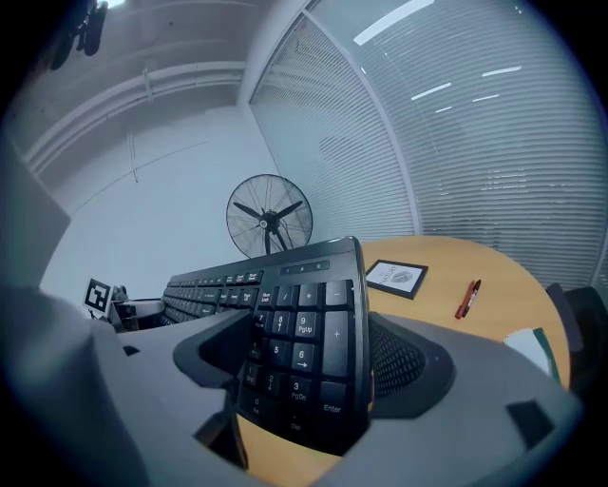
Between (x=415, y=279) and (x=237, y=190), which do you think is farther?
(x=237, y=190)

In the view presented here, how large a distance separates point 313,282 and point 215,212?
1.509m

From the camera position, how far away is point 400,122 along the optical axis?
476 millimetres

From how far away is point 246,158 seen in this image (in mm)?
1361

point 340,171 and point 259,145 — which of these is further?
point 259,145

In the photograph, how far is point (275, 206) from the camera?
3.707ft

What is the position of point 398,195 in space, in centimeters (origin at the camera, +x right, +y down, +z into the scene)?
(49.5, -25.5, 68.0)

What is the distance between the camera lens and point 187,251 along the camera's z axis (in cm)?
113.7

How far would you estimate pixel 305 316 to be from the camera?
3.07 inches

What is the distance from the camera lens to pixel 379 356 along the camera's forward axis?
0.060 m

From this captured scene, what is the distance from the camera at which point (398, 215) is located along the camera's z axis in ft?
2.407

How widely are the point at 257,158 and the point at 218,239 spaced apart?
96.2 cm

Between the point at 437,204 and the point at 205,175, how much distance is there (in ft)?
5.980

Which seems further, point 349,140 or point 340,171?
point 340,171

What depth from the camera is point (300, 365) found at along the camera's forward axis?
0.062 m

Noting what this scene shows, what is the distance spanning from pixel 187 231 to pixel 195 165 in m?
0.662

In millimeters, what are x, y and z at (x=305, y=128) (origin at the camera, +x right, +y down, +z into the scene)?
(-10, -827, 886)

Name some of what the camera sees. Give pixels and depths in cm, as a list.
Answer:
- keyboard [304, 333]: 7.3 cm
